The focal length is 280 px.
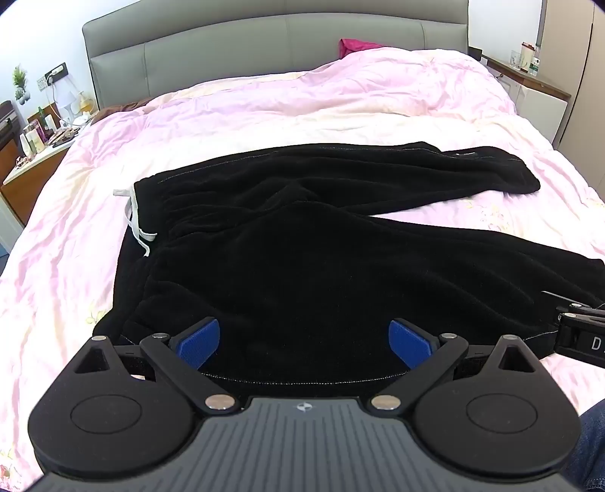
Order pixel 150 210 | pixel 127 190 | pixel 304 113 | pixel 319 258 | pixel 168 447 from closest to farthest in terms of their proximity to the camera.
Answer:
pixel 168 447
pixel 319 258
pixel 150 210
pixel 127 190
pixel 304 113

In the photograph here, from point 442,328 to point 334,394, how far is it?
15.5 cm

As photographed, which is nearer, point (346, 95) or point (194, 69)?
point (346, 95)

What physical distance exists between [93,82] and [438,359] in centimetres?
159.8

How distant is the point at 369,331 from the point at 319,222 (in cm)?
17.0

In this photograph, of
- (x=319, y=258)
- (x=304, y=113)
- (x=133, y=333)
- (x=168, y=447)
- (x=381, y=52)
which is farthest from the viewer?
(x=381, y=52)

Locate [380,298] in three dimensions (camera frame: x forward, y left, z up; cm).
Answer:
(33.8, -9.7, -6.1)

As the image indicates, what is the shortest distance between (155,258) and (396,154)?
0.474 meters

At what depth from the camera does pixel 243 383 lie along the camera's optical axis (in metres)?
0.274

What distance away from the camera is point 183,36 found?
848 millimetres

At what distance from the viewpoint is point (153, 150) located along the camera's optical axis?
62.3 cm

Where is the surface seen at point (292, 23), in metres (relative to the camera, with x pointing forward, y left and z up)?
(0.878, 0.048, 0.941)

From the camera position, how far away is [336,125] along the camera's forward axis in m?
0.625

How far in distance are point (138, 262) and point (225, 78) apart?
37.08 inches

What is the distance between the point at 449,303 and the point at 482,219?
202mm

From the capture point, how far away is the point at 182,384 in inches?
2.51

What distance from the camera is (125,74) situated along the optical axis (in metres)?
0.893

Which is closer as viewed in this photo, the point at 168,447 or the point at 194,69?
the point at 168,447

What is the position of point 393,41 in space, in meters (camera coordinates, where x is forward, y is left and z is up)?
(0.940, -0.401, 0.930)

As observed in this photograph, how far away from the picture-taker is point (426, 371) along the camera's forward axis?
0.069 meters

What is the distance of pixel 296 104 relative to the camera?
26.39 inches

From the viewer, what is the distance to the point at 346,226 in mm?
400

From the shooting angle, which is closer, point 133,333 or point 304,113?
point 133,333
